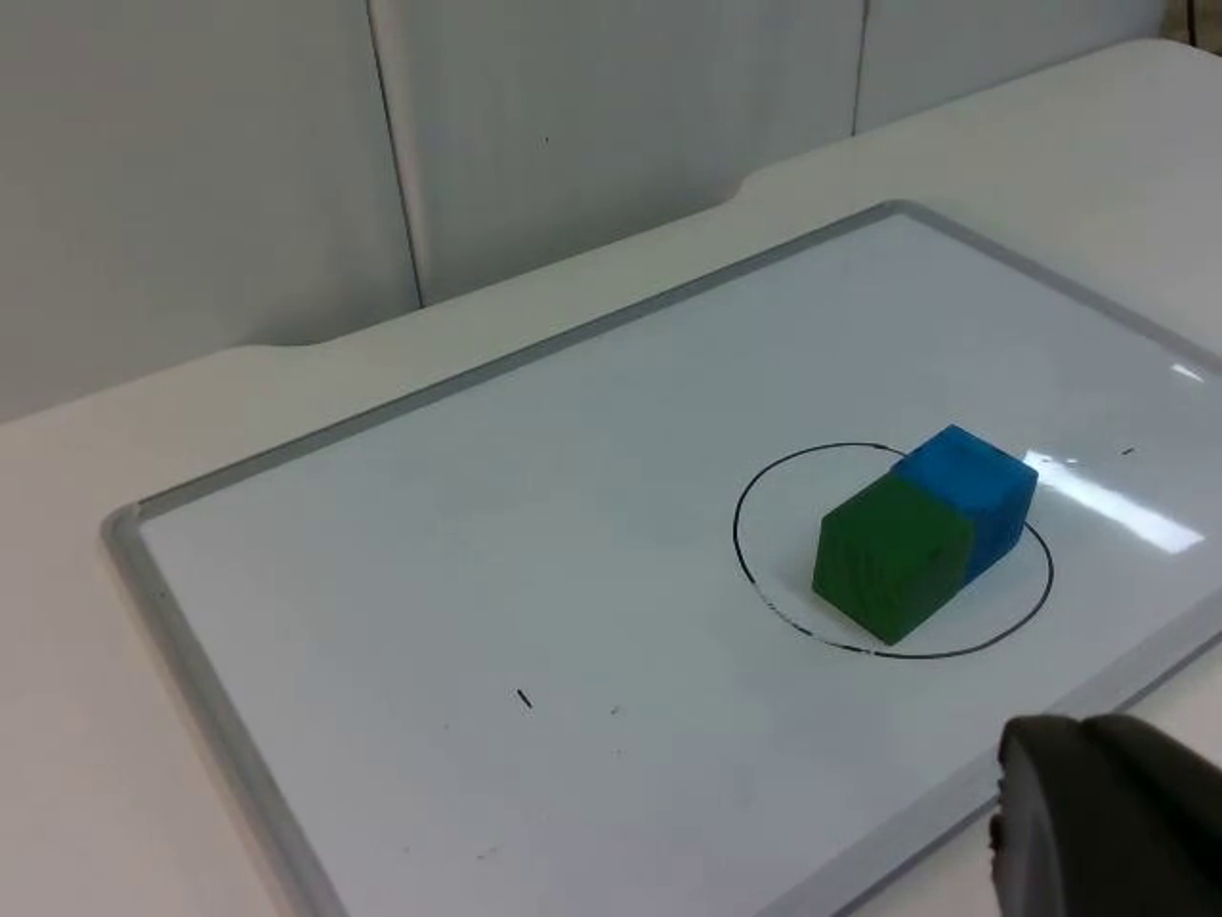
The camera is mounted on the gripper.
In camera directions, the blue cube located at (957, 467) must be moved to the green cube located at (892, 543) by 0.038 m left, 0.033 m down and 0.036 m back.
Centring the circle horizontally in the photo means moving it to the left.
